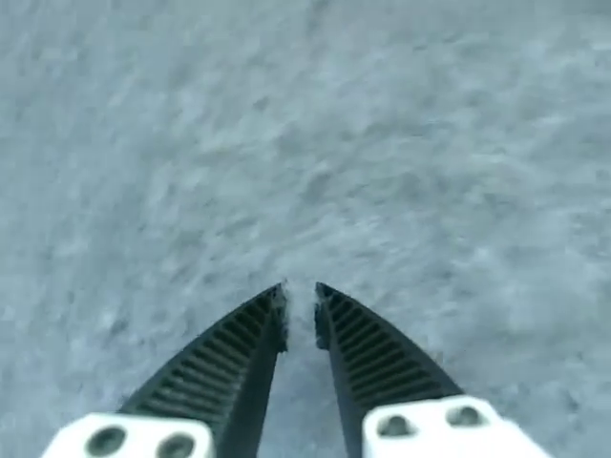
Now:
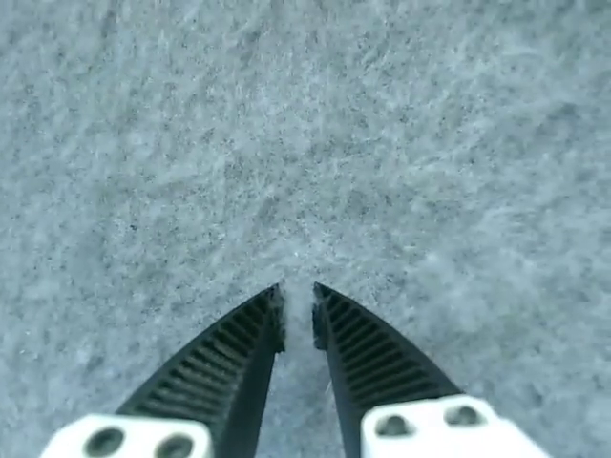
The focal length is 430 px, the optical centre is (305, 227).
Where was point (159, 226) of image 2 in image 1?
[200, 193]
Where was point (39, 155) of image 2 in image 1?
[81, 108]
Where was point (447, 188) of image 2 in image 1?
[511, 182]
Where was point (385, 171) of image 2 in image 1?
[444, 157]
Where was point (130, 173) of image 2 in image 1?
[174, 134]
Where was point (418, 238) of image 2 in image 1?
[472, 229]
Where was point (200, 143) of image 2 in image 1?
[252, 111]
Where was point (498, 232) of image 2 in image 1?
[561, 232]
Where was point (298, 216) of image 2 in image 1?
[346, 196]
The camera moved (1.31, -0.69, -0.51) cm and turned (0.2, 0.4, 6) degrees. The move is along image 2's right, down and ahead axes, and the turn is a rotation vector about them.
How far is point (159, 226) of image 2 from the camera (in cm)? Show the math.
Same point in image 1: (200, 193)
Lens distortion: small
Corrected for the turn = (200, 193) rotated by (-0.2, -0.4, -6) degrees = (194, 206)
Parallax in x = 194 - 159 = 35 px
Pixels from centre = 194 - 305 = -111 px
Depth = (focal length · move right - pixels from centre · move ahead) / parallax = (430 · 1.31 - (-111) · (-0.51)) / 35 = (563.3 - 56.61) / 35 = 506.69 / 35 = 14.5 cm
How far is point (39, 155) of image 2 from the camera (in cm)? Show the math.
Same point in image 1: (81, 108)
Lens distortion: small
Corrected for the turn = (81, 108) rotated by (-0.2, -0.4, -6) degrees = (66, 133)
Parallax in x = 66 - 39 = 27 px
Pixels from centre = 66 - 305 = -239 px
Depth = (focal length · move right - pixels from centre · move ahead) / parallax = (430 · 1.31 - (-239) · (-0.51)) / 27 = (563.3 - 121.89) / 27 = 441.41 / 27 = 16.3 cm
